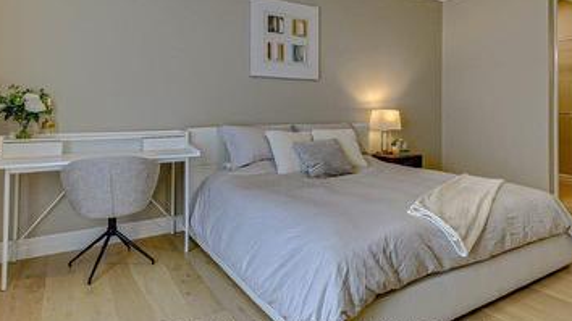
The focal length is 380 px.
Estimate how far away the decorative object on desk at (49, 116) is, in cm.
274.5
